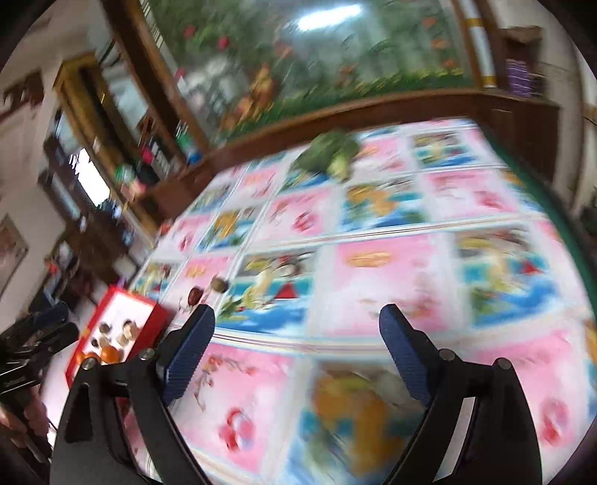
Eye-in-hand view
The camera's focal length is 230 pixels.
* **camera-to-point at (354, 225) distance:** 12.2 inches
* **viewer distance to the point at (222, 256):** 15.0 inches
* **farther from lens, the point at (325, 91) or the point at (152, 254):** the point at (325, 91)
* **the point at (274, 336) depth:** 9.1 inches
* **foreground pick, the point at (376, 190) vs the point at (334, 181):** the point at (376, 190)
